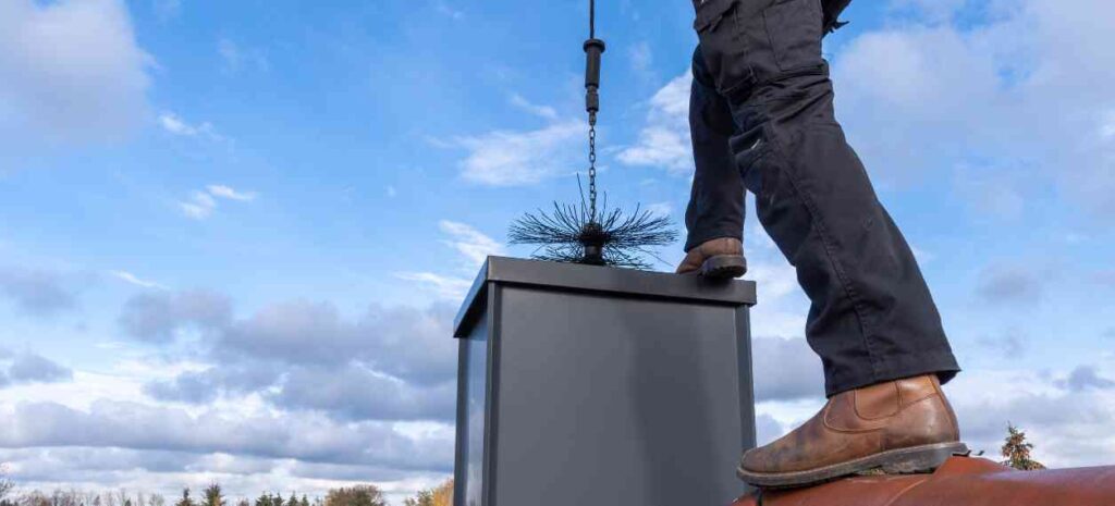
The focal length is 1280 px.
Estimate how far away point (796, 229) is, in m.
1.79
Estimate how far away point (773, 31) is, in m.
1.87
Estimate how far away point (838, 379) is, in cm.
173.8
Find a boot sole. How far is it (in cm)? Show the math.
Location: (861, 465)
Opposite edges: (740, 478), (968, 452)
Apparent size = √((968 − 740)² + (478 − 452)²) = 229 px
Physical size ≈ 29.8 cm
Depth = focal length × physical size / apparent size = 1280 × 29.8 / 229 = 166.6 cm
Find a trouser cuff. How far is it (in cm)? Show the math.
Location: (893, 370)
Opposite edges: (825, 382), (956, 360)
Apparent size = √((956 − 825)² + (382 − 360)²) = 133 px
Physical size ≈ 17.6 cm
Depth = focal length × physical size / apparent size = 1280 × 17.6 / 133 = 169.4 cm
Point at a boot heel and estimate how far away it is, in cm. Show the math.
Location: (922, 458)
Opposite edges: (882, 468), (967, 448)
Apparent size = √((967 − 882)² + (468 − 448)²) = 87 px
Physical size ≈ 11.3 cm
Depth = focal length × physical size / apparent size = 1280 × 11.3 / 87 = 166.3 cm
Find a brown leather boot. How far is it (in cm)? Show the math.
Location: (864, 437)
Opposite edges: (736, 470), (953, 412)
Apparent size = √((953 − 736)² + (470 − 412)²) = 225 px
Physical size ≈ 29.5 cm
Depth = focal length × physical size / apparent size = 1280 × 29.5 / 225 = 167.8 cm
